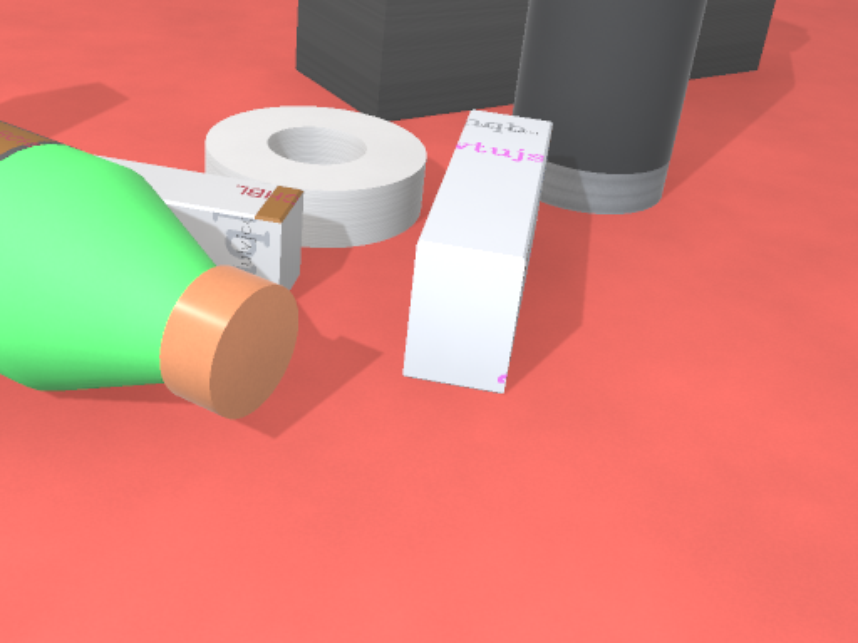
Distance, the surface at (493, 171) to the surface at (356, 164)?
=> 60 millimetres
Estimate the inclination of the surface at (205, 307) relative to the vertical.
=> 56 degrees
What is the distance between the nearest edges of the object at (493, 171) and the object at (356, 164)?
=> 12 millimetres
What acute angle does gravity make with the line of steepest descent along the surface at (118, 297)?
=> 33 degrees
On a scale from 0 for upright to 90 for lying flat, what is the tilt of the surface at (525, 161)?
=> 90 degrees
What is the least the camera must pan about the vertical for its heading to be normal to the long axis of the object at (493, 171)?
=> 81 degrees
